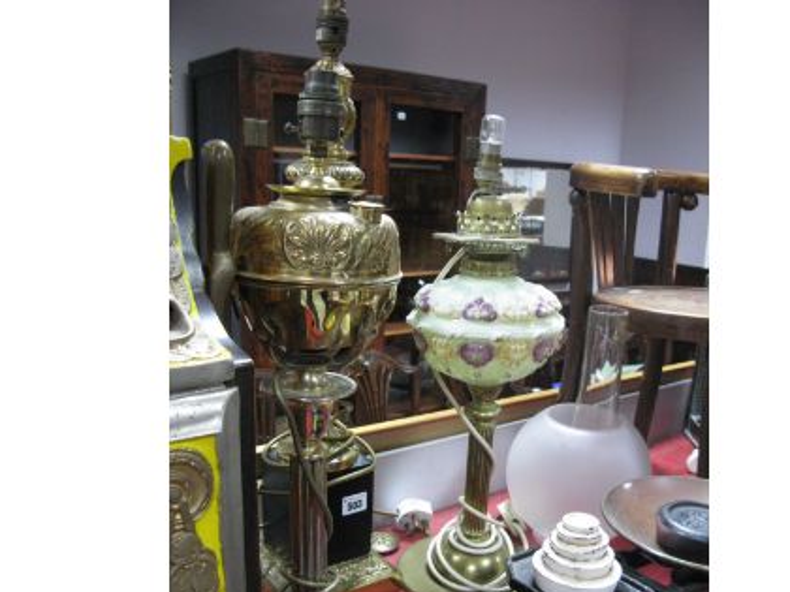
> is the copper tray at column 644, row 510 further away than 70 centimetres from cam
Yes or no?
yes
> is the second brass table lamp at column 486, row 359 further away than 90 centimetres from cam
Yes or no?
yes
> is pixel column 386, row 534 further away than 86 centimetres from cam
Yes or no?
yes
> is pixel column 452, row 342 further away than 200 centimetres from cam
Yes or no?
no
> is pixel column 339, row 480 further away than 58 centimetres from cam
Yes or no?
yes
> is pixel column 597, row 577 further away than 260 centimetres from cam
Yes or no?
no
